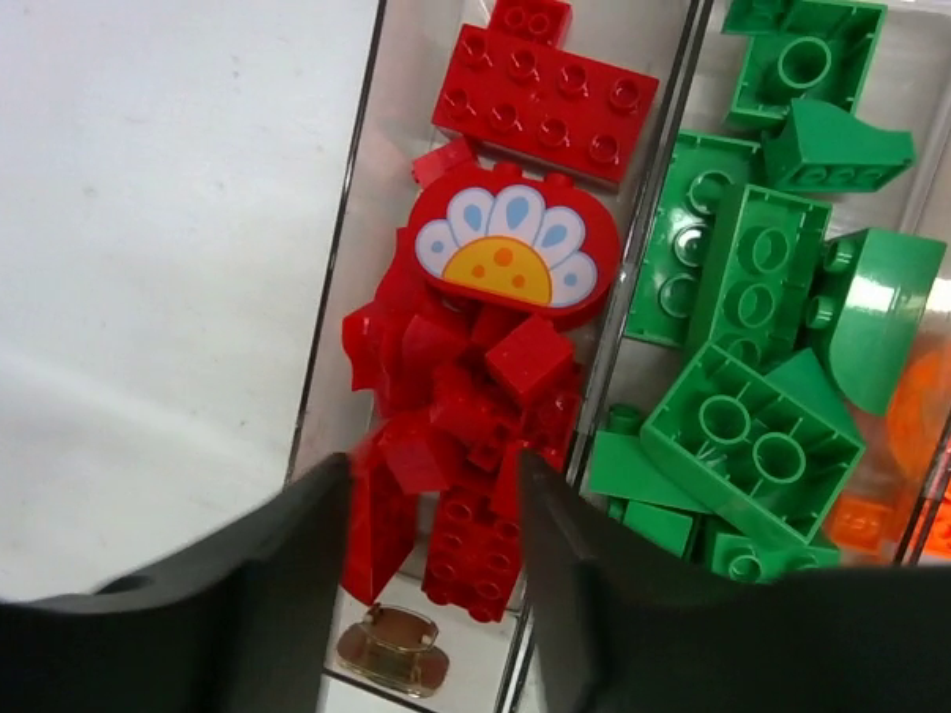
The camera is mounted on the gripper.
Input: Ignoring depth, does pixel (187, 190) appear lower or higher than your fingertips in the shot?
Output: Higher
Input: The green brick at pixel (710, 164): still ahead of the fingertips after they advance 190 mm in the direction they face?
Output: No
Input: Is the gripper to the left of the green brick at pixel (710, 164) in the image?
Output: Yes
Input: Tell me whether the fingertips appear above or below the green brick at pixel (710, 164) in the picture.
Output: Below
